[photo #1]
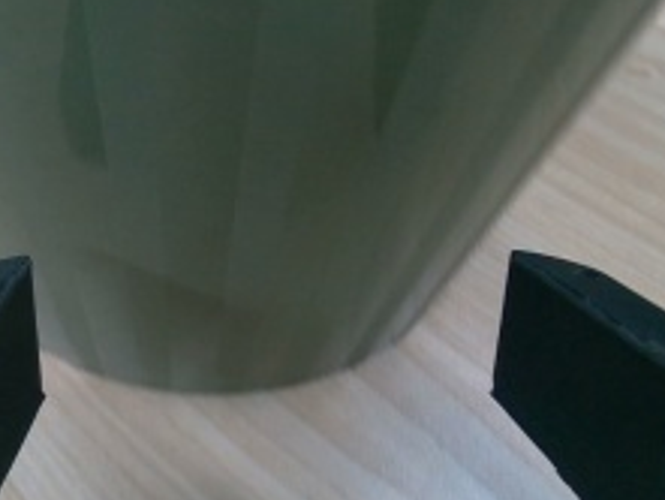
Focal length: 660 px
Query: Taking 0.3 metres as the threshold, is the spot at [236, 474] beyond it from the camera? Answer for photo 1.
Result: no
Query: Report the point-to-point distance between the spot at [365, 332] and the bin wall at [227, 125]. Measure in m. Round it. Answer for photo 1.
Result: about 0.08 metres
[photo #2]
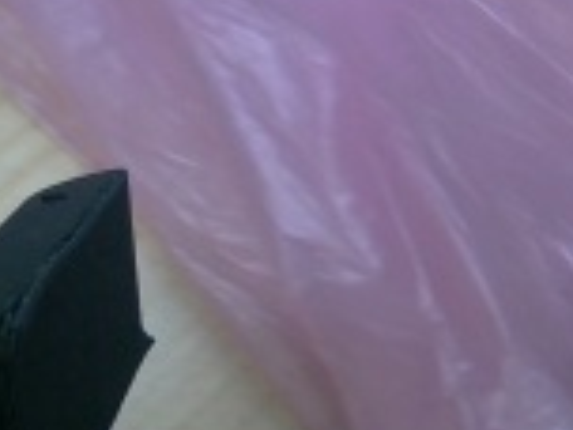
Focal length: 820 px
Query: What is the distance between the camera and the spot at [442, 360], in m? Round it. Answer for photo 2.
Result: about 0.14 metres
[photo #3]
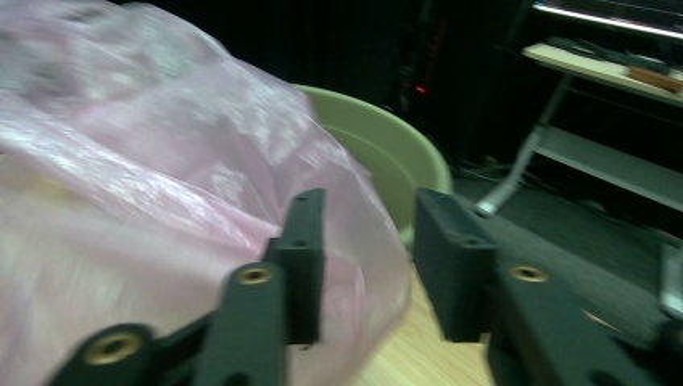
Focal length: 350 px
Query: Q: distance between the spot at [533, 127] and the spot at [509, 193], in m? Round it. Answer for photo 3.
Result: about 0.35 metres
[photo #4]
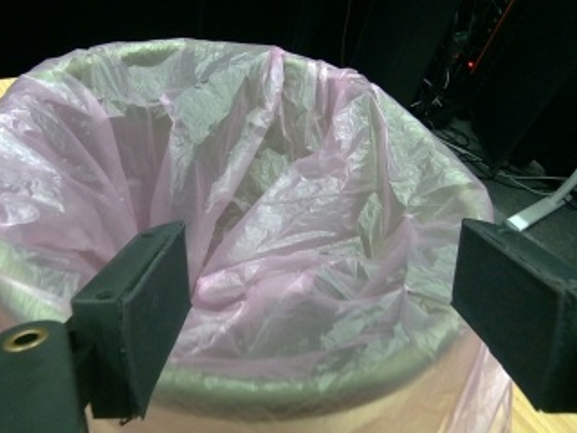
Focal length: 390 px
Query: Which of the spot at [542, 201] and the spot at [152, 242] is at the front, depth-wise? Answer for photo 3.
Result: the spot at [152, 242]
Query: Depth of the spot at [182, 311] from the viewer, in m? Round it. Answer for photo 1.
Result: about 0.12 metres
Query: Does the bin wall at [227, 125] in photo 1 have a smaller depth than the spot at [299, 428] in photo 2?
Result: yes
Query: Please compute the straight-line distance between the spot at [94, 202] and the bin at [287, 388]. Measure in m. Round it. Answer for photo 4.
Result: about 0.11 metres
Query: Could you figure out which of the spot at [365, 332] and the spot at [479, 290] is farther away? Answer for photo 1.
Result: the spot at [479, 290]
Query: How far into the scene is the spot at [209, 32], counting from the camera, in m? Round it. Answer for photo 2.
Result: about 0.18 metres
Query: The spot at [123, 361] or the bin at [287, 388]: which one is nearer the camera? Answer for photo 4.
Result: the spot at [123, 361]
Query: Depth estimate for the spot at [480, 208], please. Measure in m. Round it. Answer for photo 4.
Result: about 0.18 metres
